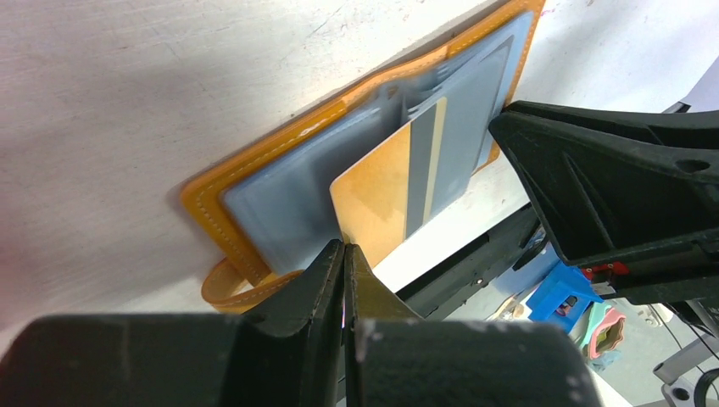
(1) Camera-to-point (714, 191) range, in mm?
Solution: 132
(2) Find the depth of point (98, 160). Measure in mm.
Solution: 87
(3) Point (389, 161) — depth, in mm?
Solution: 143
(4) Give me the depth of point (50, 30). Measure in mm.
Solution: 67
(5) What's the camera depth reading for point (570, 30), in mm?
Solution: 191
